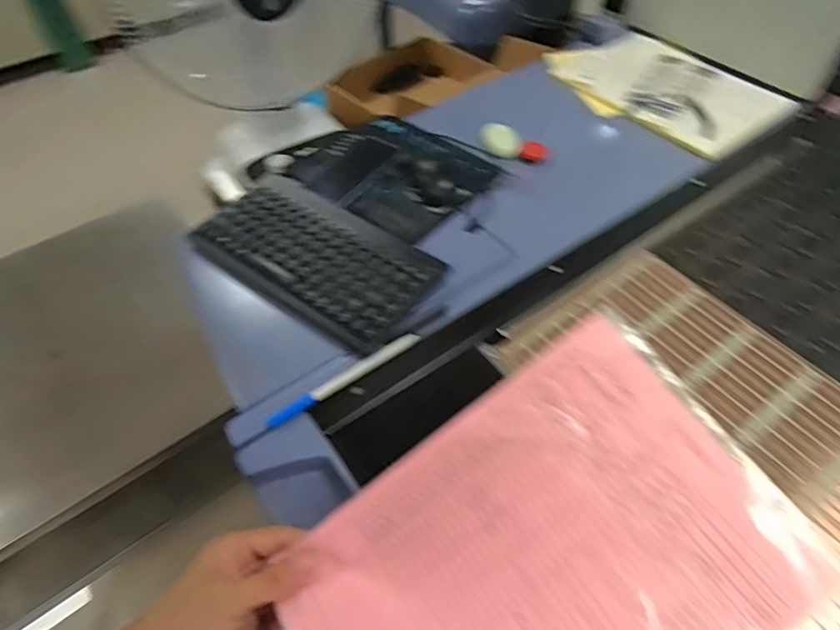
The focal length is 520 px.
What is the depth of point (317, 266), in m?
0.599
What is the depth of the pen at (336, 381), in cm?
52.3
